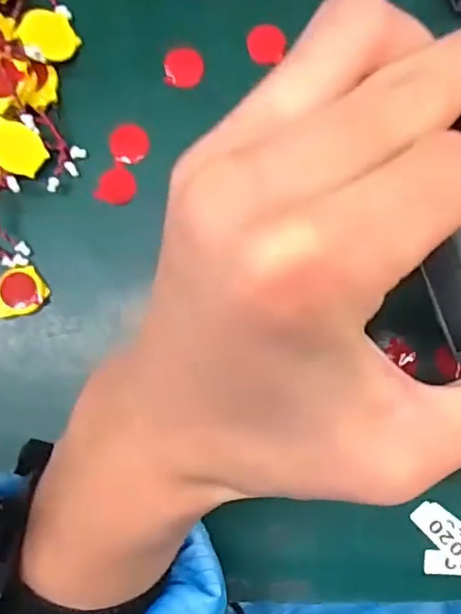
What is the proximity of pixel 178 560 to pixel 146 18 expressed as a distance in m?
0.23

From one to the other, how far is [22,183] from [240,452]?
0.18 meters

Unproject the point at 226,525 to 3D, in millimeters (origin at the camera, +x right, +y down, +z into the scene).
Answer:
(-1, 93, 254)

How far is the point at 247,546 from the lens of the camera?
10.01 inches

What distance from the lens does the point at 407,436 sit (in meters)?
0.13

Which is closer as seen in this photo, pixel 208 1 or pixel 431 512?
pixel 431 512

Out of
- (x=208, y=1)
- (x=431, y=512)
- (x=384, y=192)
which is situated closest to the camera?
(x=384, y=192)

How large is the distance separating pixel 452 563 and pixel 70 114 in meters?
0.25

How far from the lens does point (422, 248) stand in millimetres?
118

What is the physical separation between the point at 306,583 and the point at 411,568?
46mm

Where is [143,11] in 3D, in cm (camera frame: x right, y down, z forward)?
(-3.3, -12.3, 29.3)

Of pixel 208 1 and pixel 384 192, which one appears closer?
pixel 384 192

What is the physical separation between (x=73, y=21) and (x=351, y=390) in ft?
0.76

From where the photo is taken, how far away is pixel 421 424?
133 millimetres

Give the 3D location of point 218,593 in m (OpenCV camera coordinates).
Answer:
(-0.004, 0.108, 0.223)

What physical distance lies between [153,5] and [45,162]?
0.267 feet

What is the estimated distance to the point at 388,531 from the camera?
0.25 m

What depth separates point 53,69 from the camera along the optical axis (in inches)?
11.52

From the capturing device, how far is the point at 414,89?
0.436ft

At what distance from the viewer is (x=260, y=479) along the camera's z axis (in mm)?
148

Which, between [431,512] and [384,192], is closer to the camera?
[384,192]

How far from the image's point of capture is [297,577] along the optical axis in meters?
0.25

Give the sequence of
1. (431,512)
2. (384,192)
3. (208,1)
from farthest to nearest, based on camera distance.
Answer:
(208,1) > (431,512) > (384,192)
